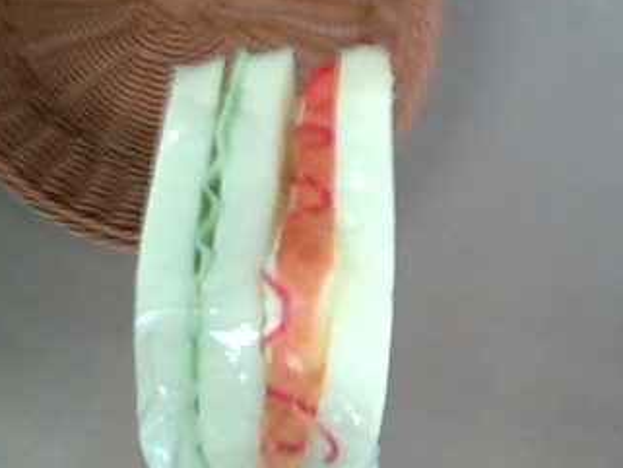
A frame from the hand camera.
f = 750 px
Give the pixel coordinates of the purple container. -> I can't see the purple container here.
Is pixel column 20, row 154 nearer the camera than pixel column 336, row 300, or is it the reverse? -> pixel column 336, row 300
